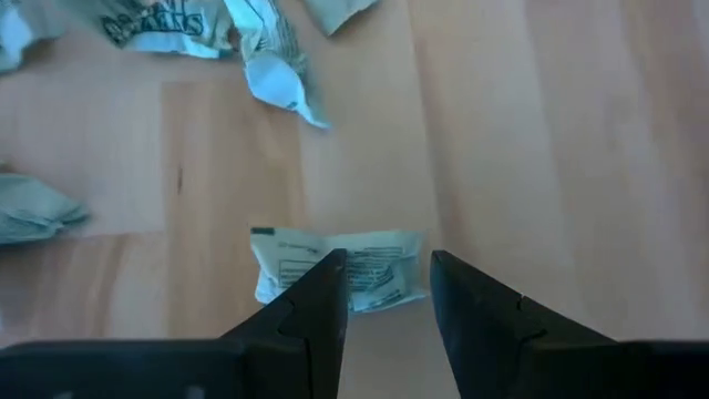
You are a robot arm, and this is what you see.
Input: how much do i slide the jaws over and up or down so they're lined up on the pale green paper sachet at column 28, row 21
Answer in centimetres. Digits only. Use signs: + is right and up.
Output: [-10.7, 7.0]
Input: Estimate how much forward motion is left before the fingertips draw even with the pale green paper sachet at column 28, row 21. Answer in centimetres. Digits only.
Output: 2.0
